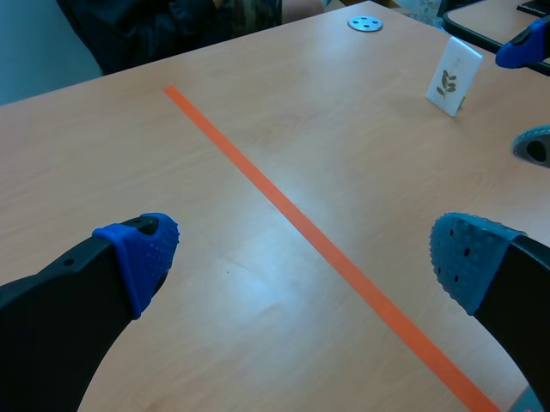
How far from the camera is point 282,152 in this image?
0.44 meters

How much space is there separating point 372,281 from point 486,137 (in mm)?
294

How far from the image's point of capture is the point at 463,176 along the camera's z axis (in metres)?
0.42

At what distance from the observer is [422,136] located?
1.518 feet

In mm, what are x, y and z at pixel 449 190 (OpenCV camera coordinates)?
(205, -26, 403)

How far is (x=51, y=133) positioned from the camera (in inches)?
17.66

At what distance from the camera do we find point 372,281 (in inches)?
12.95

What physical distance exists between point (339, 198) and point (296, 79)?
250 mm

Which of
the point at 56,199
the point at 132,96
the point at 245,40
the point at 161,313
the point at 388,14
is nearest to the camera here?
the point at 161,313

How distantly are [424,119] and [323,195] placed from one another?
0.705 ft

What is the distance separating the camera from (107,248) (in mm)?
83

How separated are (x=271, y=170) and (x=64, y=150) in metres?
0.27

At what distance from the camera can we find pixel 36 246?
0.34 m

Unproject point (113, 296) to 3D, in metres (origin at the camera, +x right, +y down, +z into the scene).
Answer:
(-0.042, 0.022, 0.086)

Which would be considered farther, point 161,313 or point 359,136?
point 359,136

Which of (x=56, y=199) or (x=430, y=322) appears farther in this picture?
(x=56, y=199)

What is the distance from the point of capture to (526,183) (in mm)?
414

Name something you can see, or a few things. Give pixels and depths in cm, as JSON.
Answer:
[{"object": "small round metal disc", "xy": [364, 24], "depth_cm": 66.3}, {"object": "small white card", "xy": [451, 76], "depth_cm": 48.9}]
